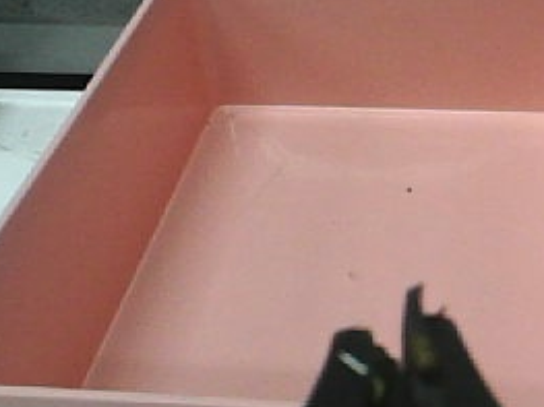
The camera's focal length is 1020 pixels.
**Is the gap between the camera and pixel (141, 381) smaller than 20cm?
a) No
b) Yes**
a)

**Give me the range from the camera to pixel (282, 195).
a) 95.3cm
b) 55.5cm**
b)

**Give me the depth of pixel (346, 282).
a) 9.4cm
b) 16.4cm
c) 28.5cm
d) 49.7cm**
d)

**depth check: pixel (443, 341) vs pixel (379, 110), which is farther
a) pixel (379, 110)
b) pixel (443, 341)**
a)

